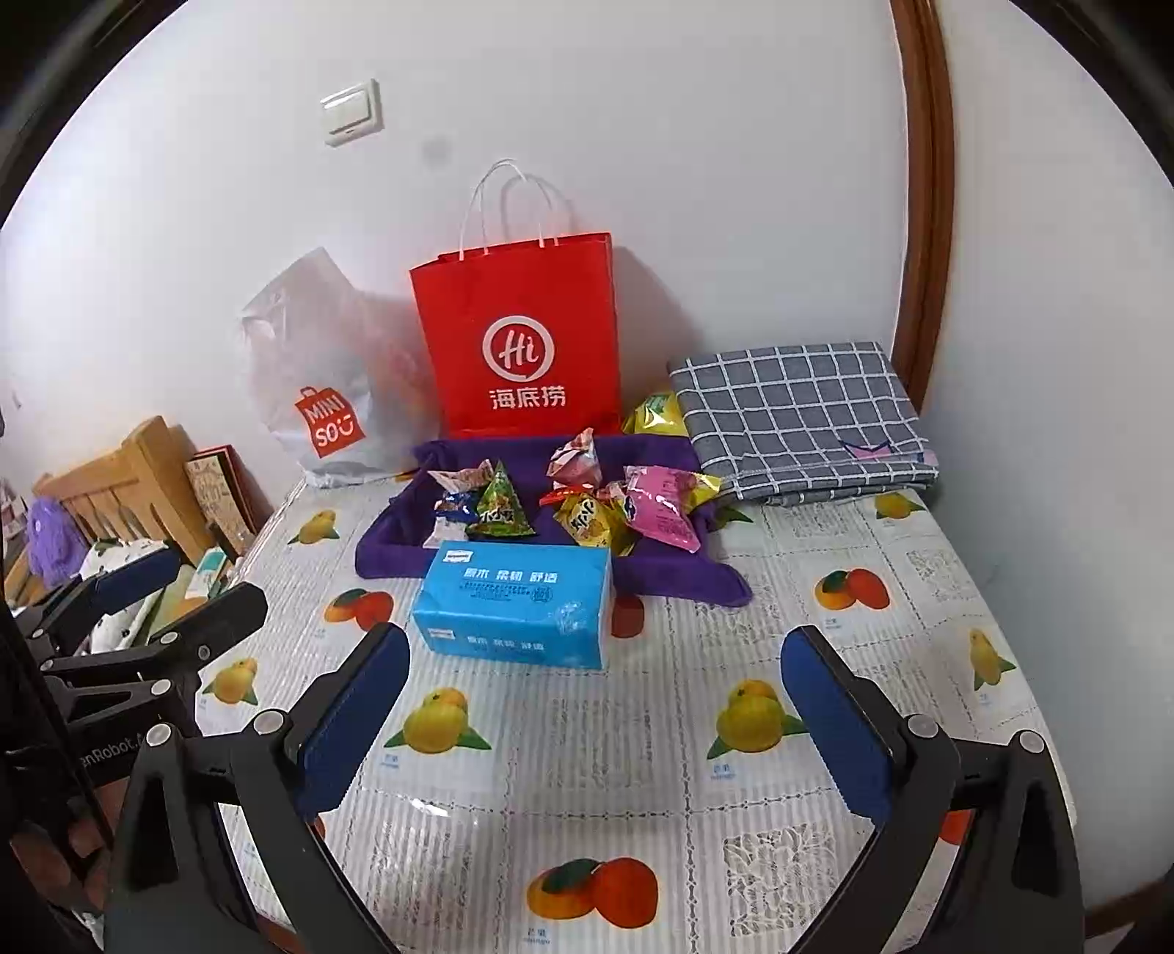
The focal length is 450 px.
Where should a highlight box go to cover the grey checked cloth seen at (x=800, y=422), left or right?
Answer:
right
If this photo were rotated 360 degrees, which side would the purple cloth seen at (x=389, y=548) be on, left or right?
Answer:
left
